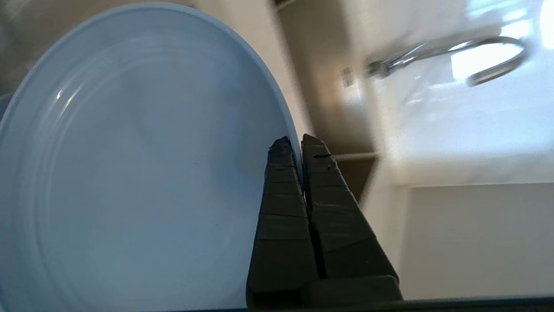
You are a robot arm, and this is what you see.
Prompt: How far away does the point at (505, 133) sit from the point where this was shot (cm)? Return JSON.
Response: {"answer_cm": 73.3}

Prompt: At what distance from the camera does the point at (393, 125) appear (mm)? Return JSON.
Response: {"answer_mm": 876}

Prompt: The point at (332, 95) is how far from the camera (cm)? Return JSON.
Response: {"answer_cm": 82.2}

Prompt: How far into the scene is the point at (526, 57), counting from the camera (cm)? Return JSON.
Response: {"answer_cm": 63.5}

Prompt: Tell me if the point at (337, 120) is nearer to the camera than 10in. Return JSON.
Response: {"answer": false}

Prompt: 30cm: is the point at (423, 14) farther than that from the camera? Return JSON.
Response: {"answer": true}

